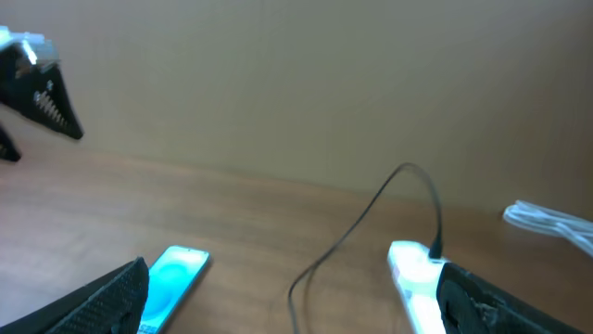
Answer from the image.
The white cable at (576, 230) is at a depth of 0.561 m.
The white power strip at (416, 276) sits 0.366 m from the camera.
